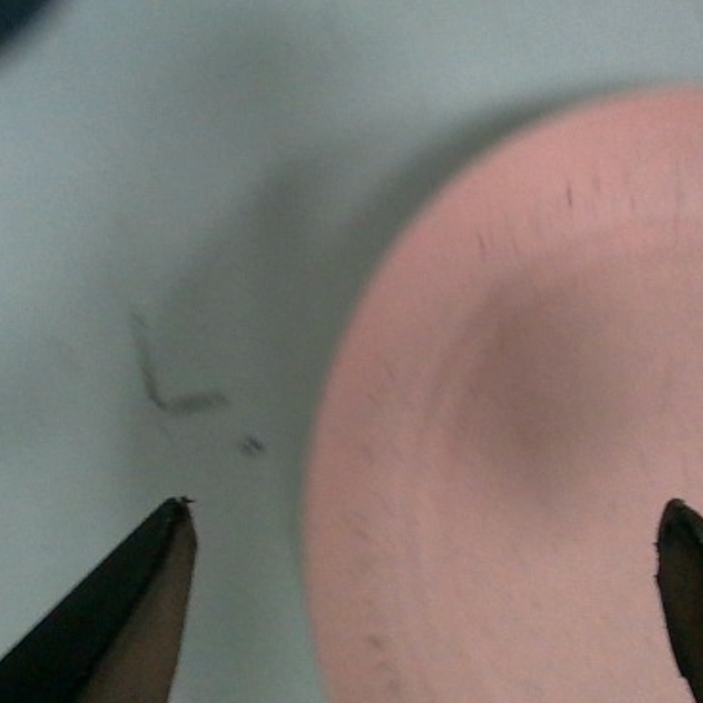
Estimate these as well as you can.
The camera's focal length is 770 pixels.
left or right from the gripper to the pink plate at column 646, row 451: right
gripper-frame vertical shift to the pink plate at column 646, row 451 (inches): down by 2.6
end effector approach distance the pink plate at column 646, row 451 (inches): 3.7
